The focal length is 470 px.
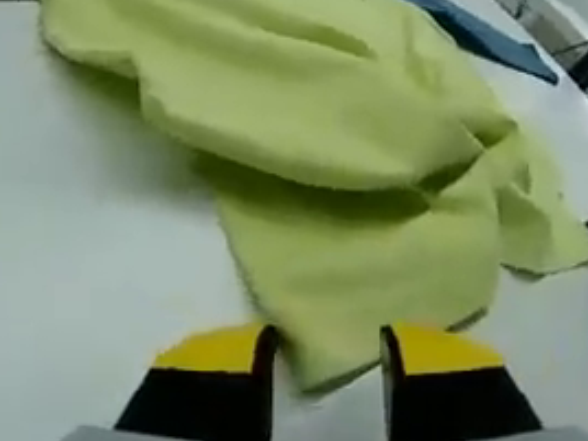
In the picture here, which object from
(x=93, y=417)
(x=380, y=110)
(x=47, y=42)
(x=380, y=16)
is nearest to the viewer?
(x=93, y=417)

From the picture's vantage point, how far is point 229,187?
6.25 inches

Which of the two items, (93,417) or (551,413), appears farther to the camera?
(551,413)

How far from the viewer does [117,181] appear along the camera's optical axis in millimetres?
140

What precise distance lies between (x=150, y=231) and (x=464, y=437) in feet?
0.338

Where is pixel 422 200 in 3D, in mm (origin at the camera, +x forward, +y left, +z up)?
(189, -53, 7)

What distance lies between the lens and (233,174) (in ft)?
0.532

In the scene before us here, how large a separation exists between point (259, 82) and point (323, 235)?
0.242 feet

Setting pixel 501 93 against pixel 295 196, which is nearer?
pixel 295 196

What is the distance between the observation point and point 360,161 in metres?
0.165

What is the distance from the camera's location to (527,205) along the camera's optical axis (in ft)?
0.708

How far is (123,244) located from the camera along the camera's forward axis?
0.129m

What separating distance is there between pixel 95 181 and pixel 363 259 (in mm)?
94

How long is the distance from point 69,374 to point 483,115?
0.217 metres

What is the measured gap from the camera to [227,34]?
19.6cm

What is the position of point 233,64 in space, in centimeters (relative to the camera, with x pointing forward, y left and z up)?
(19.1, 2.7, 6.6)

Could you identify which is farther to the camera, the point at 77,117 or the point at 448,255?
the point at 448,255

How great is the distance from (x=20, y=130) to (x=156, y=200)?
5.1 cm

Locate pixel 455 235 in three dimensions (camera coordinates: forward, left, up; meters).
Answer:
(0.182, -0.066, -0.008)

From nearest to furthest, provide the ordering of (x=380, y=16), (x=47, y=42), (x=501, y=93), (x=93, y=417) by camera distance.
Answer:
1. (x=93, y=417)
2. (x=47, y=42)
3. (x=380, y=16)
4. (x=501, y=93)

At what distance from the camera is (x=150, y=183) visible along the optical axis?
146 millimetres

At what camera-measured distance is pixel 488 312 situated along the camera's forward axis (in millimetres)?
190

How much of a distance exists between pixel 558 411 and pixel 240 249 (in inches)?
6.21
